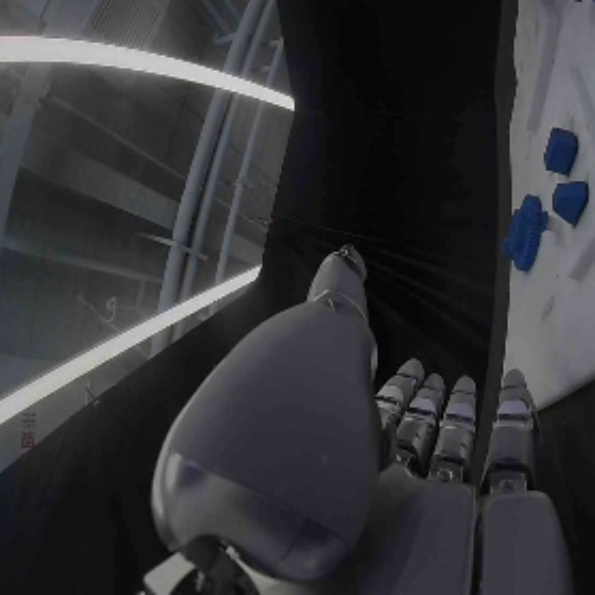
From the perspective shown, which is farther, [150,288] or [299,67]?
[150,288]

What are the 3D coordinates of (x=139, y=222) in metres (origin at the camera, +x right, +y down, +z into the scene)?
(-1.323, -0.485, 2.183)

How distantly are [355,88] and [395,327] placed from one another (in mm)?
1046

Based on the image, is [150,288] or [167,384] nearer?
[167,384]

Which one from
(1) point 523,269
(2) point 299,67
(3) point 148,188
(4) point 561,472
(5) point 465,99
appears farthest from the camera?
(3) point 148,188

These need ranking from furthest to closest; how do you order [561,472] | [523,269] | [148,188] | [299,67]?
1. [148,188]
2. [299,67]
3. [523,269]
4. [561,472]

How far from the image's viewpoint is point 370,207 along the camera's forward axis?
1346 mm

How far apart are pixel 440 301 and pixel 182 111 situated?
90.61 inches

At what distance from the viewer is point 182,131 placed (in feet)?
7.229

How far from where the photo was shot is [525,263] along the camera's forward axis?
0.616ft

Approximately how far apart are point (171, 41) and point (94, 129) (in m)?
0.921

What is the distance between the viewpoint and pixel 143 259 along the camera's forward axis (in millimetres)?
2284

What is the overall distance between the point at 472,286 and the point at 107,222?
2.425 metres

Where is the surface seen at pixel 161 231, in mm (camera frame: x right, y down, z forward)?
(-1198, -452, 2346)

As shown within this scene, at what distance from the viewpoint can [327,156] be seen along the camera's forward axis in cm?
157.5

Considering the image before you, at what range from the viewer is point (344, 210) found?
4.691 ft

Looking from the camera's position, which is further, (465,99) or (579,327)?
(465,99)

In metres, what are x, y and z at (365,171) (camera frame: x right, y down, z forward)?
(0.348, -0.522, 1.401)

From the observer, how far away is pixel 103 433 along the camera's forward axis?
0.806 metres

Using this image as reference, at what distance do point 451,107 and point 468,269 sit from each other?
0.645 metres

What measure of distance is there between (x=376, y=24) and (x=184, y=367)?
1.464m

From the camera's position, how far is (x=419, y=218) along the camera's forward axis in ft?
3.891

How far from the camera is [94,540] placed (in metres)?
0.561
